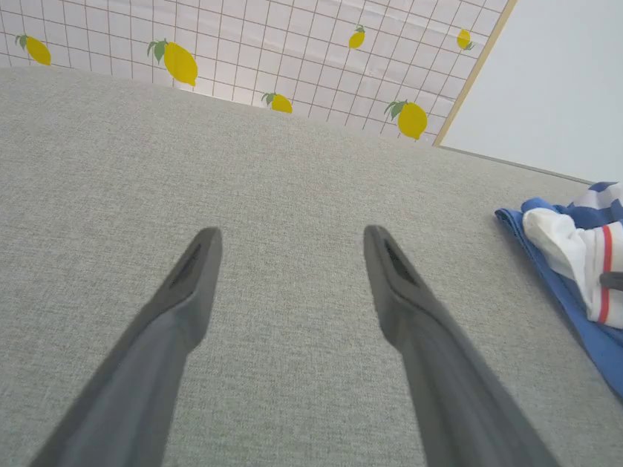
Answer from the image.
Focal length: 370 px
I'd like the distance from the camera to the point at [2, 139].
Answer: About 24.3 centimeters.
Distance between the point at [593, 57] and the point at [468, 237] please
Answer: About 103.8 centimeters.
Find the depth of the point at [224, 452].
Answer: About 14.7 centimeters.
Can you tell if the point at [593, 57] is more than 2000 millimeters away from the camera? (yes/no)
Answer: No.
